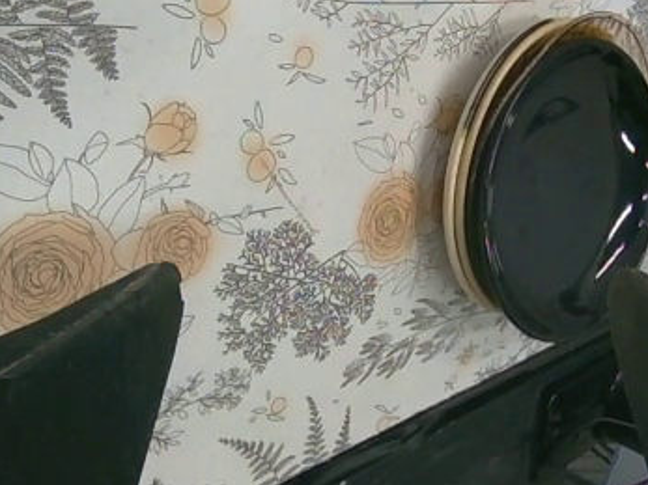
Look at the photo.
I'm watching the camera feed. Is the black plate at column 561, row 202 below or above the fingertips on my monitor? Above.
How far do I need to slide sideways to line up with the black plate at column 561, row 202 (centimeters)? Right by 8.3 cm.
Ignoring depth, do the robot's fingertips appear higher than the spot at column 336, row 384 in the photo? Yes.
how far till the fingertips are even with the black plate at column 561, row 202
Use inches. 6.2 in.
